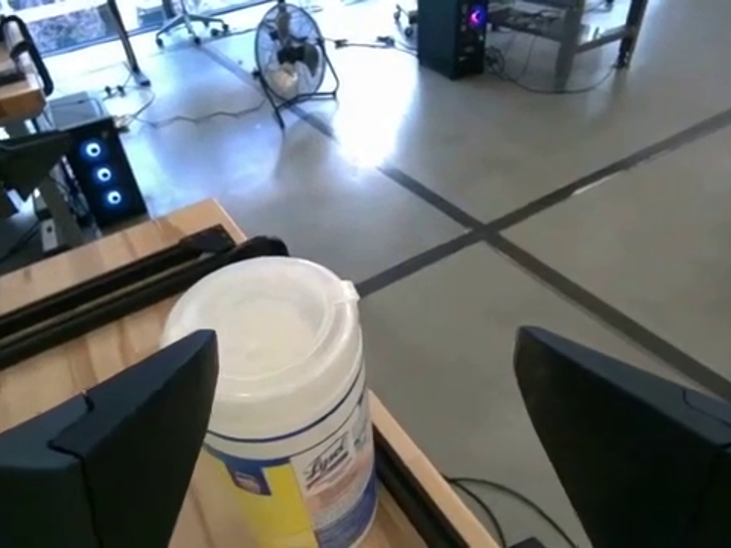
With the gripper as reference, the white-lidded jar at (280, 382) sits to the left.
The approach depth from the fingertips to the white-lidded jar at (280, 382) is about 4.1 inches.
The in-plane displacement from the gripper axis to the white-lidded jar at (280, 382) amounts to 1.3 inches left and 3.0 inches down.
